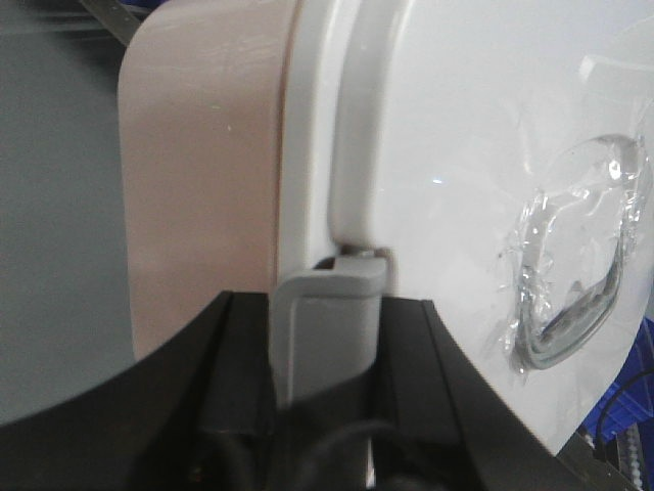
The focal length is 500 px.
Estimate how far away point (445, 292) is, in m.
0.142
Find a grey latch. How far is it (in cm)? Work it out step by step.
Pixel: (323, 309)
Edges: (271, 330), (377, 334)
Size in pixels = sqrt((377 - 271)^2 + (334 - 330)^2) = 106 px
Actual size: about 2.0 cm
Distance = focal length * actual size / size in pixels = 500 * 2.0 / 106 = 9.4 cm
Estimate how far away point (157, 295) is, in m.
0.143
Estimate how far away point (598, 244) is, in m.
0.208
